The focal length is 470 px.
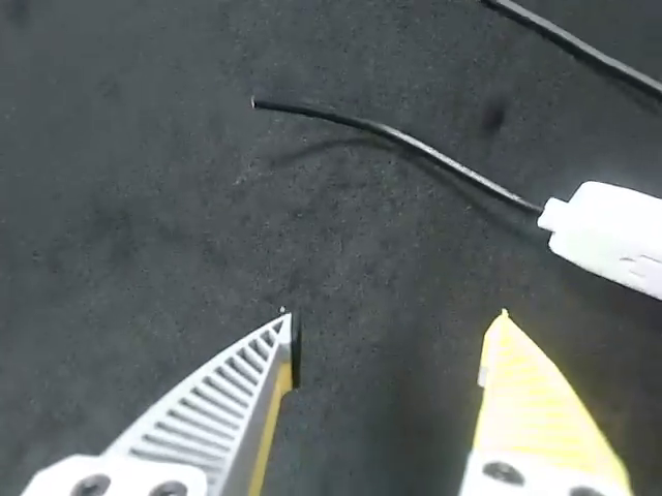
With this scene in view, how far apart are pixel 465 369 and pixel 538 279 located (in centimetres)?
4.5

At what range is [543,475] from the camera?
0.070 meters

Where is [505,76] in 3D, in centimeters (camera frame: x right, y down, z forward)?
(8.5, -7.6, 21.6)

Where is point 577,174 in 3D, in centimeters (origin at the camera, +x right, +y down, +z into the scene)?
(10.7, -2.8, 19.5)

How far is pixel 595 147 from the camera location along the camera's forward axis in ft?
0.655

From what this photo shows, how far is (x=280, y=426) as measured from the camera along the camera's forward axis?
16.9 cm

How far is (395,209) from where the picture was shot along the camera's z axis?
19.6cm

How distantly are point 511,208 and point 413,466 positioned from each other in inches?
4.18

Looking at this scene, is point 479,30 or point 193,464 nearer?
point 193,464

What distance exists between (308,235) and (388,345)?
5.5 centimetres

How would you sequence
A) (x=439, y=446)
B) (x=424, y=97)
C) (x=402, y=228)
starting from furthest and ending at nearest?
(x=424, y=97), (x=402, y=228), (x=439, y=446)

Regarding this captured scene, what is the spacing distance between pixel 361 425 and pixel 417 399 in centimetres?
2.2

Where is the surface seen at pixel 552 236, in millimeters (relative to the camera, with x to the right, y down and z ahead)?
(87, -2, 176)

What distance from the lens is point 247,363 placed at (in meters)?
0.104

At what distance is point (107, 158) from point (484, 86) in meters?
0.177

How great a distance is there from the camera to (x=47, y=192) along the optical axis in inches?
8.48

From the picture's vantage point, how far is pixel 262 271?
19.2cm

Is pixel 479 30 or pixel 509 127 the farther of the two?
pixel 479 30

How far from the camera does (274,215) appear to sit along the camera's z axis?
0.201m

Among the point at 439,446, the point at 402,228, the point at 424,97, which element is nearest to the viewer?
the point at 439,446

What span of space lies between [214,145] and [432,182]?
0.100 metres

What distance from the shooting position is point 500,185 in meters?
0.196

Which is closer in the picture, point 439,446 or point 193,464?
point 193,464
